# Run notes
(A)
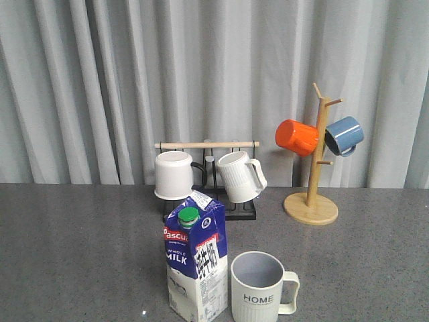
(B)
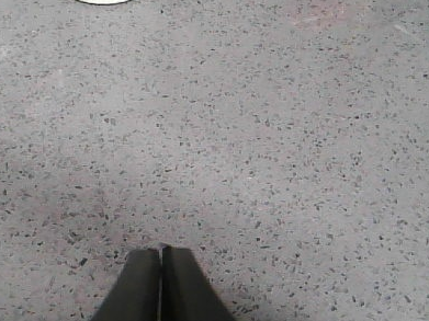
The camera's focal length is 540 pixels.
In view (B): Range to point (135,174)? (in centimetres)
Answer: About 25.9 cm.
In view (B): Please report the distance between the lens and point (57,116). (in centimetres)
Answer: Estimated at 27.6 cm.
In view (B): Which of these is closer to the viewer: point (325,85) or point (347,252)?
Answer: Point (347,252) is in front.
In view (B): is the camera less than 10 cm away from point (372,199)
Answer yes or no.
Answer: No.
